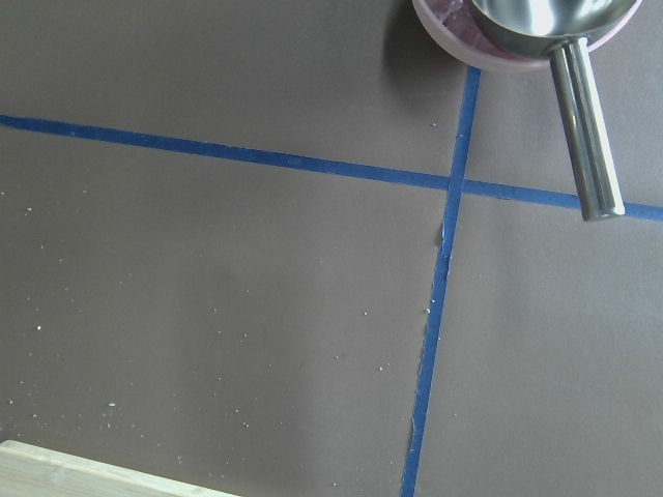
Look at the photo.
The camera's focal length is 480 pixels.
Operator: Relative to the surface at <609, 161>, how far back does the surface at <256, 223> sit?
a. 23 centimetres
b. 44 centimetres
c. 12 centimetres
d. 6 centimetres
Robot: c
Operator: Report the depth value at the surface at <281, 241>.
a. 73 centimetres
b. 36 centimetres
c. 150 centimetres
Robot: b
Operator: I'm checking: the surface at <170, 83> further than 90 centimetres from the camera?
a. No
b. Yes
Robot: a
